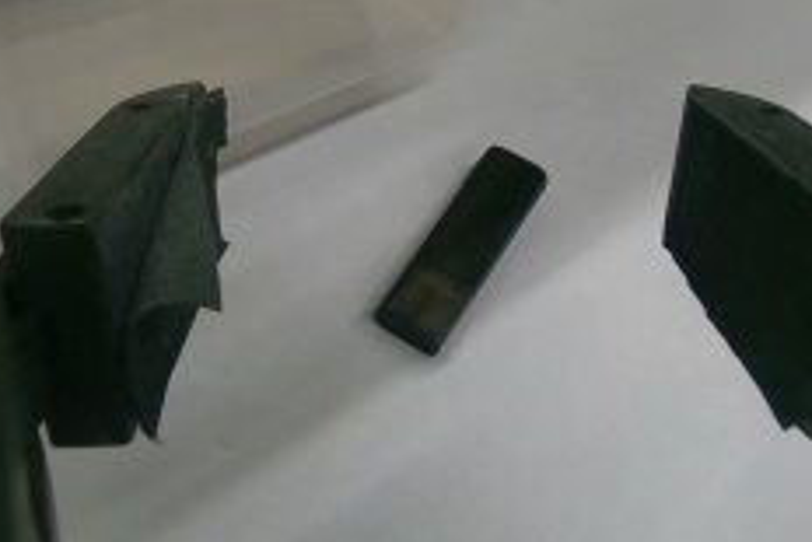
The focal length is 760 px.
What does the bar at (463, 246) measure across?
Answer: ~1.6 cm
